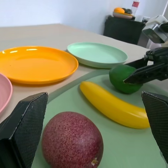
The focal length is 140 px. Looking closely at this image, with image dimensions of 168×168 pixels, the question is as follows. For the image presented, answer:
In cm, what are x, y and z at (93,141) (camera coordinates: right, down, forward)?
(0.9, 5.3, 12.5)

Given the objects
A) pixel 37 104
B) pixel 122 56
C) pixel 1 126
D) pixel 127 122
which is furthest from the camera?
pixel 122 56

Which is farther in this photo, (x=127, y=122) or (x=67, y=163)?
(x=127, y=122)

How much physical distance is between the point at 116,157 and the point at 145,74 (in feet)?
0.499

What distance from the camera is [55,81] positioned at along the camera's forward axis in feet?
0.941

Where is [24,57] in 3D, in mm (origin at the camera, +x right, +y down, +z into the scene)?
(-164, -74, 379)

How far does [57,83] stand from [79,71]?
0.269 ft

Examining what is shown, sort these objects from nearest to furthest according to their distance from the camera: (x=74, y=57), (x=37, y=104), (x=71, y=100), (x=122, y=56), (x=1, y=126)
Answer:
(x=1, y=126)
(x=37, y=104)
(x=71, y=100)
(x=74, y=57)
(x=122, y=56)

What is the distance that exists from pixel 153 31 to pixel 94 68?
0.573 feet

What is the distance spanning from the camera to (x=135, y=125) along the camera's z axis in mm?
204

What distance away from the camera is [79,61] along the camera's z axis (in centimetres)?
39.0

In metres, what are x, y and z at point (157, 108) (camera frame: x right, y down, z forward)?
(0.044, 0.014, 0.082)

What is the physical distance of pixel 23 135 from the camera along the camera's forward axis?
63mm

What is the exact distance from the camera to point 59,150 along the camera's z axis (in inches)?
4.68

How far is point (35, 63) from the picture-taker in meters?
0.358

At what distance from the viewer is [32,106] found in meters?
0.075

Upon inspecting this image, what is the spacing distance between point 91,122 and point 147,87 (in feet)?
0.739

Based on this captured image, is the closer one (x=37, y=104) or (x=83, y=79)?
(x=37, y=104)

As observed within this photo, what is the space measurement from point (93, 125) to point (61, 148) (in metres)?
0.038

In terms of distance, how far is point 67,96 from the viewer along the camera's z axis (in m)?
0.251

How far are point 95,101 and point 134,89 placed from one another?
0.303 feet

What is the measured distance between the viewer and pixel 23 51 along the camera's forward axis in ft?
1.269
